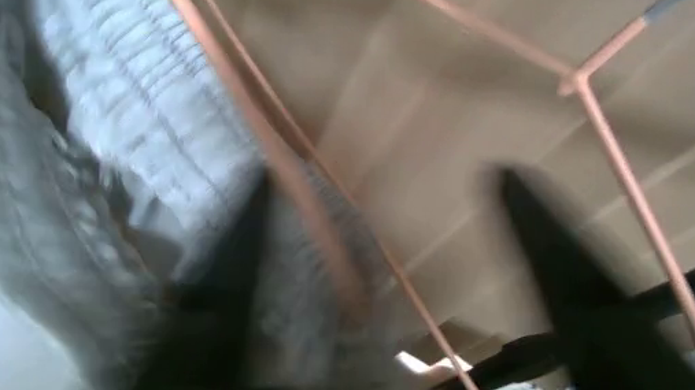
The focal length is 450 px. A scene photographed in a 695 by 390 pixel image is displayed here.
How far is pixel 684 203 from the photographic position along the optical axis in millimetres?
610

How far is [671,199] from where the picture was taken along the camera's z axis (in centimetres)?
59.3

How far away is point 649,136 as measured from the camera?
0.510 m

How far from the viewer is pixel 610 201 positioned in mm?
602

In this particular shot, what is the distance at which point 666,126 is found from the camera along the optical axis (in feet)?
1.628

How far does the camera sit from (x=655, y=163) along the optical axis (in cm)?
54.5

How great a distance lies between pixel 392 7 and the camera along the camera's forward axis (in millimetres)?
456

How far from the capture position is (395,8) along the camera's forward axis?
17.98 inches

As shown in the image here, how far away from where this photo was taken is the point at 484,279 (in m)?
0.792
